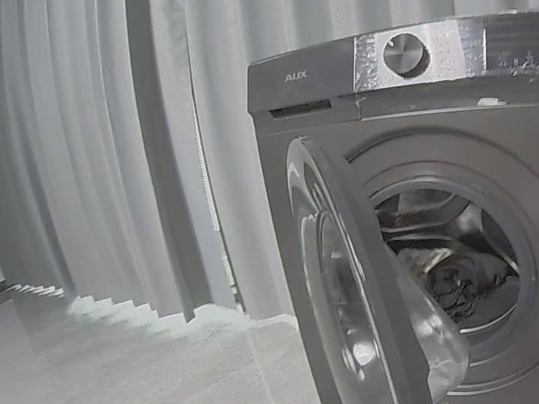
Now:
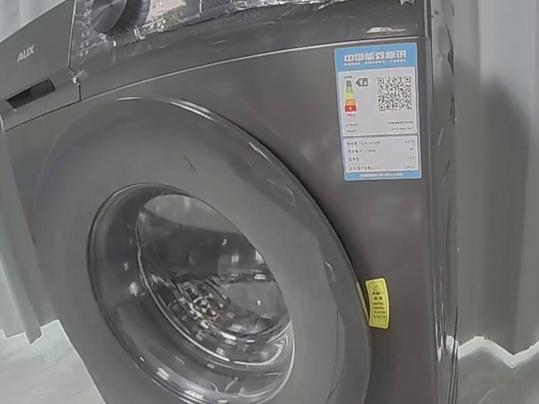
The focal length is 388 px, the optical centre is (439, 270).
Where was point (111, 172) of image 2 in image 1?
[380, 175]
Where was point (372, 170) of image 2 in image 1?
out of view
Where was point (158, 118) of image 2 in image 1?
[436, 139]
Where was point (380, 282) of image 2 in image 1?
out of view
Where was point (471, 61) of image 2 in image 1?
out of view
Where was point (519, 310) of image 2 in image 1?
out of view
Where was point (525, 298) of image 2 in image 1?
out of view
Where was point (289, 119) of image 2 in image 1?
out of view
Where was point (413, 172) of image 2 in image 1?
out of view
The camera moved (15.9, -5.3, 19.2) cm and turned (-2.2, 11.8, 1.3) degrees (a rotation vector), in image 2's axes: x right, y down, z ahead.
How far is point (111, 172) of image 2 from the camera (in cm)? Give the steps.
Match in image 1: (380, 175)
Lens distortion: too large to triangulate
Estimated depth ≈ 34.6 cm
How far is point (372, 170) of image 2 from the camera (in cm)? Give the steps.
Match in image 1: out of view, so can't triangulate
Estimated depth ≈ 31.8 cm
